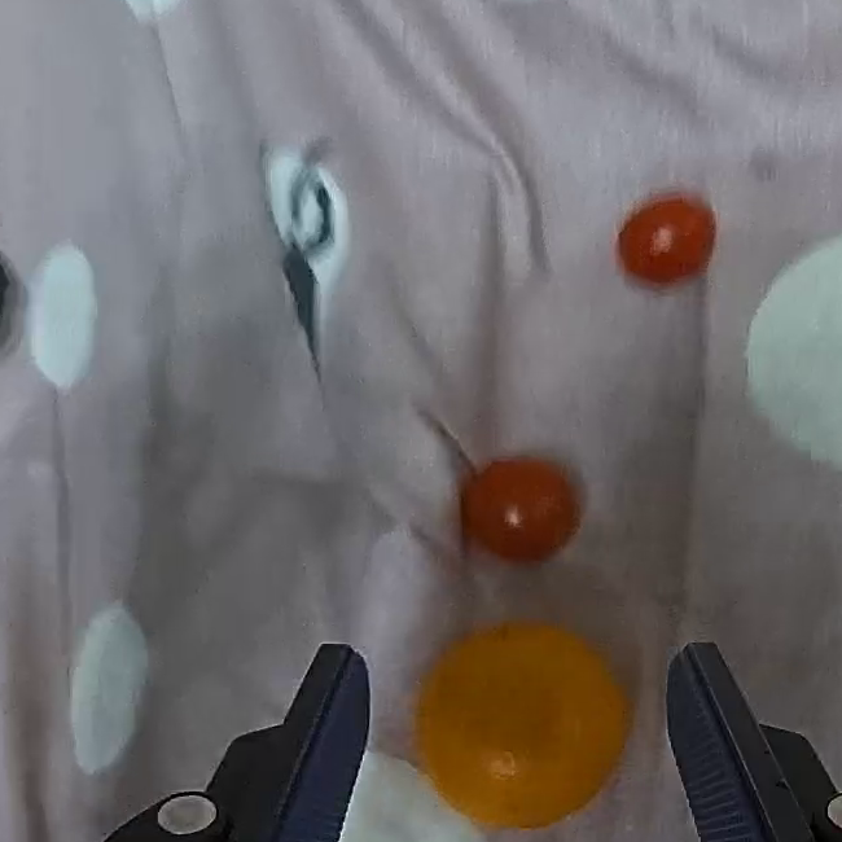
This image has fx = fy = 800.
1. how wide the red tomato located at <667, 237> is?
It's about 2.7 cm across.
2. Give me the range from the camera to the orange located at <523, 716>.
Its depth is about 15.4 cm.
